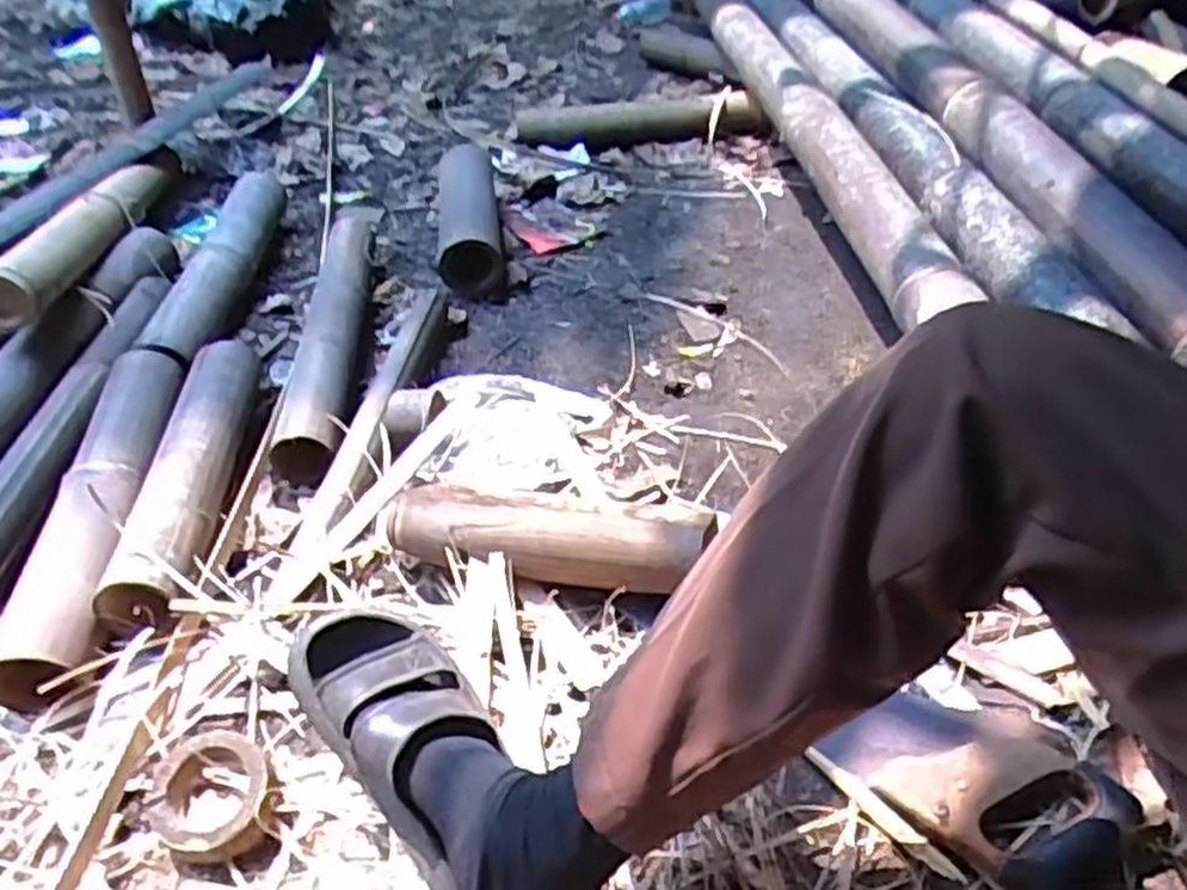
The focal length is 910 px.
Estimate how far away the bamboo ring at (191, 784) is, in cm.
67.9
